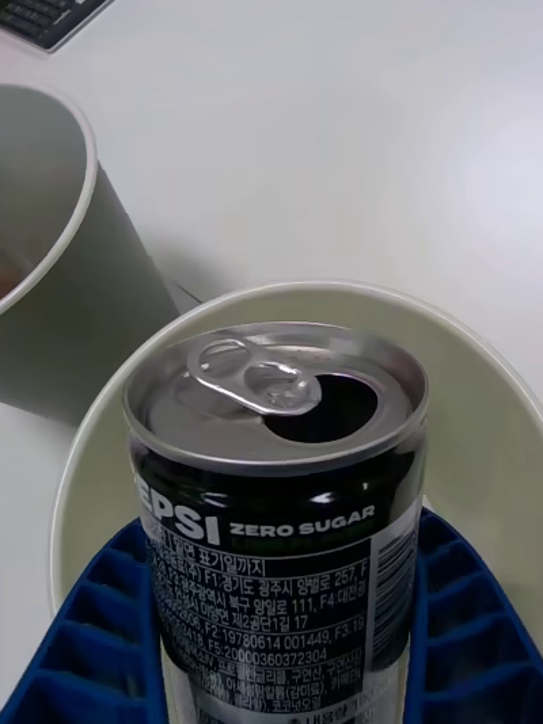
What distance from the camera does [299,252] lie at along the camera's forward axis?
1.722ft

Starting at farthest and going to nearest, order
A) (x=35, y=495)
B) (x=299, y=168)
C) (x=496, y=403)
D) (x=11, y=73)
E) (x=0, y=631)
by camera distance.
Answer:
1. (x=11, y=73)
2. (x=299, y=168)
3. (x=35, y=495)
4. (x=0, y=631)
5. (x=496, y=403)

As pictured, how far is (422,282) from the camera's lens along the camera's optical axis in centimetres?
48.6

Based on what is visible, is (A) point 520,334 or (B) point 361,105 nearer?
(A) point 520,334

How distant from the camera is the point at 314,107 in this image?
0.594 metres

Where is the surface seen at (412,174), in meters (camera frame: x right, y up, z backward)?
(0.143, 0.192, -0.534)

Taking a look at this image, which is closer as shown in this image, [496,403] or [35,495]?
[496,403]

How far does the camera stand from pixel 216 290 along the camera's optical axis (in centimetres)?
52.7

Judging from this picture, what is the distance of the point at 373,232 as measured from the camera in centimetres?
51.7

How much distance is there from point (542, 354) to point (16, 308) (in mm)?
393

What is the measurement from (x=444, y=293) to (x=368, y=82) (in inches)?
11.31

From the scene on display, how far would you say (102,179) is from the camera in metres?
0.326

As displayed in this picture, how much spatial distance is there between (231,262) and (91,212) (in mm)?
239

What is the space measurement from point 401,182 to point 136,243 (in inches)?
11.27

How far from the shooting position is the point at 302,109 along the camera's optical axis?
23.50 inches

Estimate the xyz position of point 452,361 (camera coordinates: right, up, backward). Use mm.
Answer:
(82, 0, -239)

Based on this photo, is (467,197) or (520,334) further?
(467,197)

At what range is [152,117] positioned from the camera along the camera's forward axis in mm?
641

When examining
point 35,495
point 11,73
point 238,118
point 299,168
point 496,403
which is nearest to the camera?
point 496,403

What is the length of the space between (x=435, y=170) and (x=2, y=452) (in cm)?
50.3

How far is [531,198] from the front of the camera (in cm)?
49.6

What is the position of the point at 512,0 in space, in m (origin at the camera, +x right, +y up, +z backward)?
(0.282, 0.424, -0.601)

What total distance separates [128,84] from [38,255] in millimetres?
369
